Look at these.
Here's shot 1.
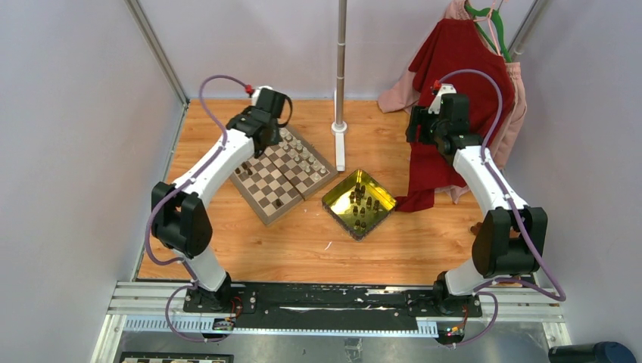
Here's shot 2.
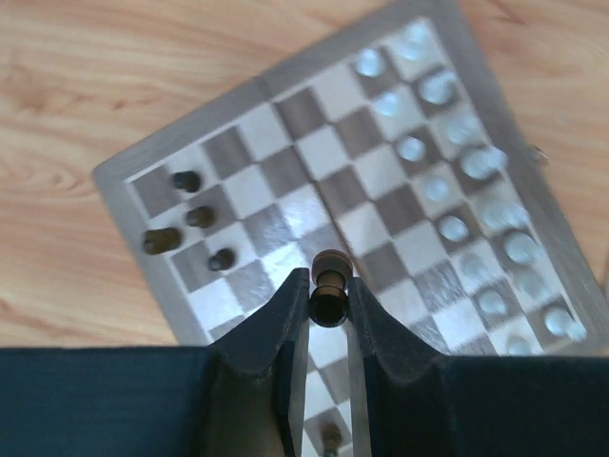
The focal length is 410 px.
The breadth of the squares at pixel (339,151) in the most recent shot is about 1.1 inches.
